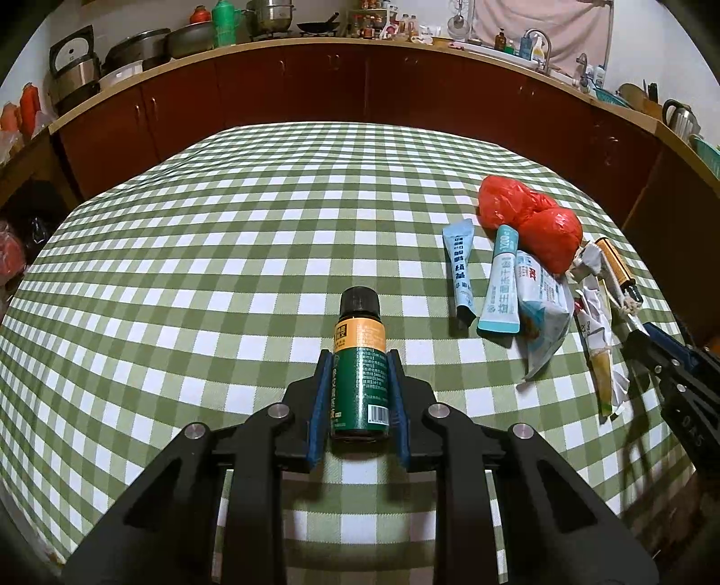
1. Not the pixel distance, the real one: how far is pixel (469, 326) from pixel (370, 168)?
around 20 centimetres
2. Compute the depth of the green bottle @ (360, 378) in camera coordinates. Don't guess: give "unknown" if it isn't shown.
around 11 centimetres
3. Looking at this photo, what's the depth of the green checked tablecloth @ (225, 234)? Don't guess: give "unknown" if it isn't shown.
around 19 centimetres
